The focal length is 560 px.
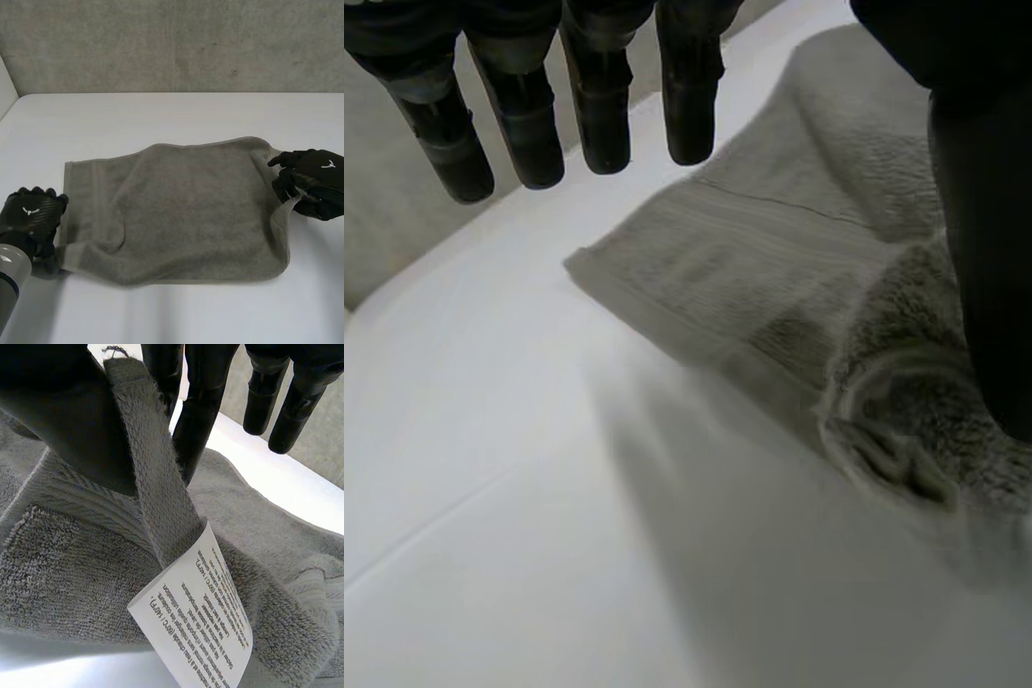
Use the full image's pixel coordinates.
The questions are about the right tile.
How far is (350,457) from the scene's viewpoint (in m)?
0.422

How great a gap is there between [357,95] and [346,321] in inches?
10.43

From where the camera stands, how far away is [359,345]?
23.80 inches

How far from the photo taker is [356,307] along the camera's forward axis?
0.735m

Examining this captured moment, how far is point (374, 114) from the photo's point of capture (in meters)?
0.648

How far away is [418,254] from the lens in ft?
2.396

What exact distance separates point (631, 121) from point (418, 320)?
0.336 meters

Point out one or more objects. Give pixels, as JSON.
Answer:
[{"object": "towel", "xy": [752, 244]}]

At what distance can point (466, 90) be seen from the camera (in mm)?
661

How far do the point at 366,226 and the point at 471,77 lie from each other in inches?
8.71

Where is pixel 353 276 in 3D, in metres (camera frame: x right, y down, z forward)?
(-0.421, -0.086, 0.721)

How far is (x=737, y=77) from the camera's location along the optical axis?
2.013 ft

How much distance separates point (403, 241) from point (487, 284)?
25.6 centimetres

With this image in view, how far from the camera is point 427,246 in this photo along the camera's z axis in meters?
0.730

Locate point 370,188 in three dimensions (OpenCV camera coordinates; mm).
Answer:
(-378, -185, 682)
